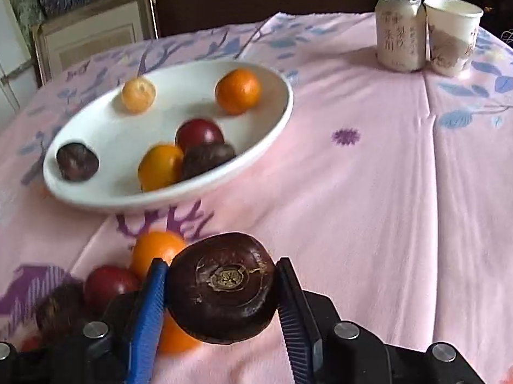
Could you tell me the width of the orange at (236, 93)?
(A) 2 inches
(B) 8 inches
(C) 1 inch
(D) 4 inches
Answer:
(A)
Depth estimate for the plate, please.
(A) 2 inches
(B) 14 inches
(C) 3 inches
(D) 7 inches
Answer:
(B)
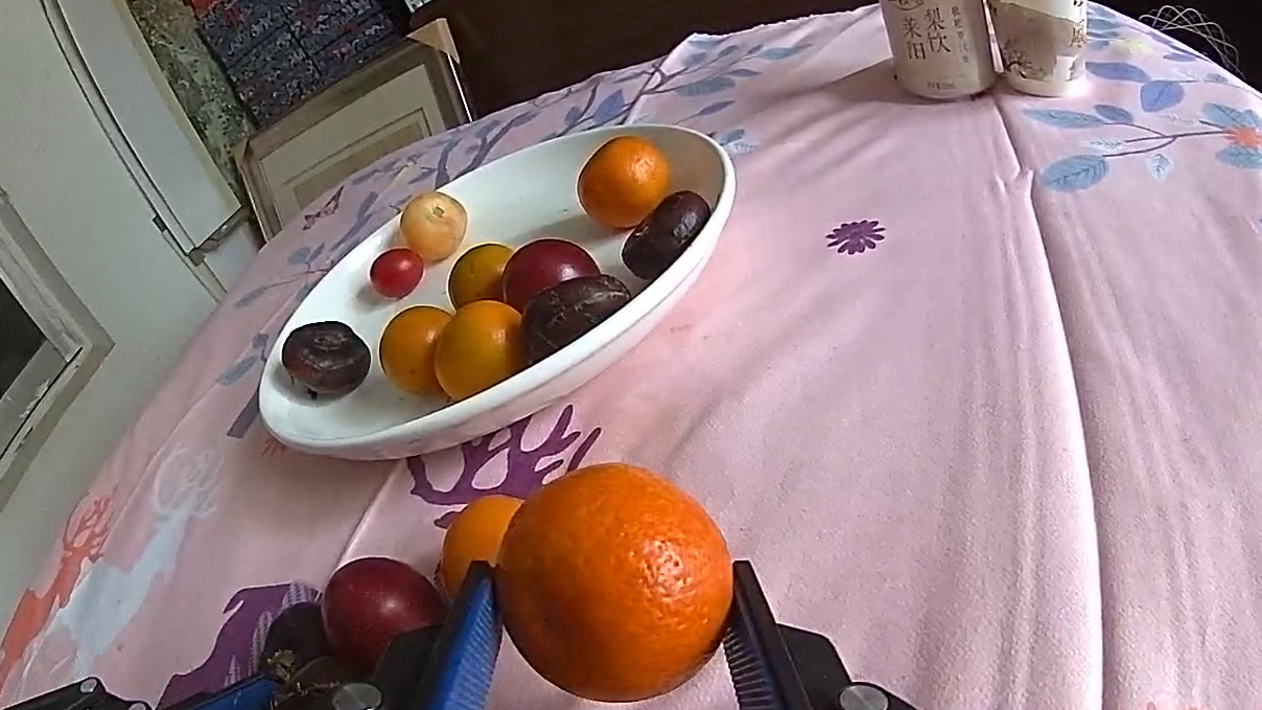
Depth estimate for the big orange at (611, 573), please.
(A) 2 inches
(B) 4 inches
Answer:
(B)
